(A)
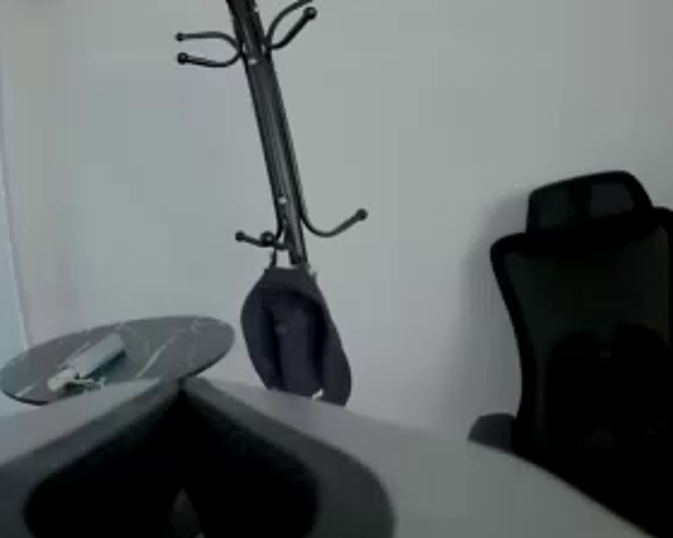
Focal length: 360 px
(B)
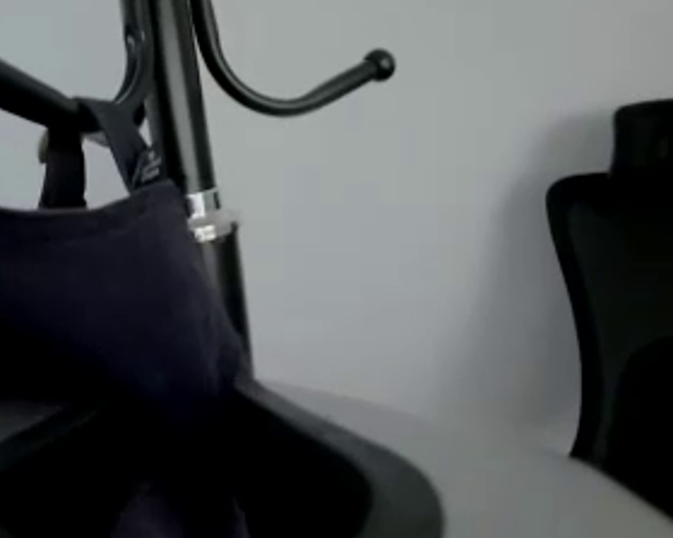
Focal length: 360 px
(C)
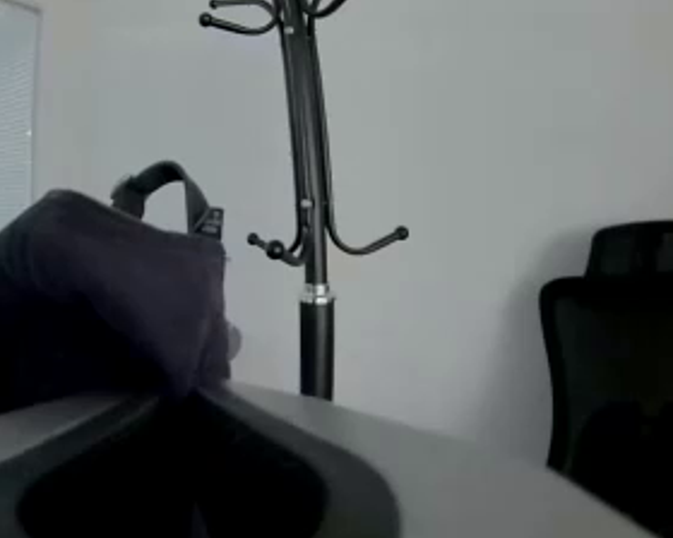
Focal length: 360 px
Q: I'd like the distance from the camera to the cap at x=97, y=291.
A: Approx. 9.4 centimeters.
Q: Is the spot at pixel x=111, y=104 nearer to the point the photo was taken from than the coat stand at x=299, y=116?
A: No.
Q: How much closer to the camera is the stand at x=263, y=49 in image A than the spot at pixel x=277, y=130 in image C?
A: 62.6 centimeters.
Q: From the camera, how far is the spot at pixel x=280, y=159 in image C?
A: Approx. 117.6 centimeters.
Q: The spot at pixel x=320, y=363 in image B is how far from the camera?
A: Approx. 94.3 centimeters.
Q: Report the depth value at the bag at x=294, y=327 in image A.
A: Approx. 52.8 centimeters.
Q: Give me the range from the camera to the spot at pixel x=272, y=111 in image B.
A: Approx. 18.9 centimeters.
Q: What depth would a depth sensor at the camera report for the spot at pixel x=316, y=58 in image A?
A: Approx. 112.5 centimeters.
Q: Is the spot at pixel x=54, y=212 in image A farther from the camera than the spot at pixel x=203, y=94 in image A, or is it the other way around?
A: The spot at pixel x=54, y=212 in image A.
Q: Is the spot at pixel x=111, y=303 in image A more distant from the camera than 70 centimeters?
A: Yes.
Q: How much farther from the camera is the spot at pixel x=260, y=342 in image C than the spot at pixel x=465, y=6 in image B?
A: 67.5 centimeters.
